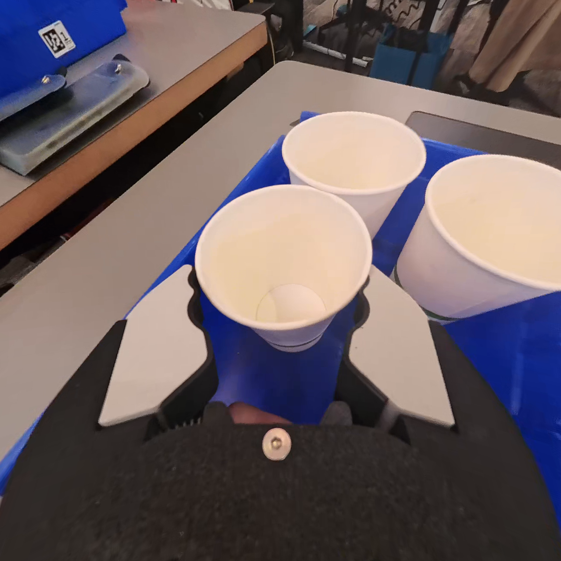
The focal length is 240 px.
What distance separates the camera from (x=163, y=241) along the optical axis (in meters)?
0.269

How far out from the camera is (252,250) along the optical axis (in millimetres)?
152

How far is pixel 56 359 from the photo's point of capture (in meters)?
0.214

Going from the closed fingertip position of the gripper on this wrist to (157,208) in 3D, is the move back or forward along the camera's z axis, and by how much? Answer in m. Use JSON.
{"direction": "forward", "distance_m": 0.149}

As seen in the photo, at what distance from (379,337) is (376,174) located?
0.481 feet

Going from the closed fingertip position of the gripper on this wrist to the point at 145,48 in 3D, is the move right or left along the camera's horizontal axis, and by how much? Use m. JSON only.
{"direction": "left", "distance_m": 0.225}

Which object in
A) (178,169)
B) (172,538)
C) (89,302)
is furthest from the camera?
(178,169)

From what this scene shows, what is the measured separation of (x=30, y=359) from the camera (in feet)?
0.704

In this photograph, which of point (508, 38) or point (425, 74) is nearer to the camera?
point (508, 38)

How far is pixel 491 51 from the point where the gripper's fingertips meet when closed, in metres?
1.546

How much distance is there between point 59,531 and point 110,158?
0.378m

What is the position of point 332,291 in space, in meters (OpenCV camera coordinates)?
(0.034, 0.007, 0.154)

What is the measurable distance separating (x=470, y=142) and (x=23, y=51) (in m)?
0.630

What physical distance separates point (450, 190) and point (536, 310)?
0.099 metres

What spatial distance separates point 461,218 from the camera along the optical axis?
137 millimetres

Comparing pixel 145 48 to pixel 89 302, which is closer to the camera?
pixel 89 302

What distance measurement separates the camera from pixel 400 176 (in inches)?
6.11

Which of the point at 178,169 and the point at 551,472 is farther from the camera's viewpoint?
the point at 178,169

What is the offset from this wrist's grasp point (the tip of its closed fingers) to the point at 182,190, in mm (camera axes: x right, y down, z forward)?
(-126, -107, 161)

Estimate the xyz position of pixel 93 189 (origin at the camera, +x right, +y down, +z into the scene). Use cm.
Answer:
(-26.4, -12.8, 33.2)

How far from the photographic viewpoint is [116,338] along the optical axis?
0.257ft

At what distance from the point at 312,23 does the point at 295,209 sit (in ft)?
10.859

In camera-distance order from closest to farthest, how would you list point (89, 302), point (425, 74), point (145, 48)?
point (89, 302) → point (145, 48) → point (425, 74)

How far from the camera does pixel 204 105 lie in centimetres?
42.7

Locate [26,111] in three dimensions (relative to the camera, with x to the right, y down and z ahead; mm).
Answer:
(-319, -212, 295)

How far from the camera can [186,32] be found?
416 mm

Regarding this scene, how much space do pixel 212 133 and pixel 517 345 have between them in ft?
1.383
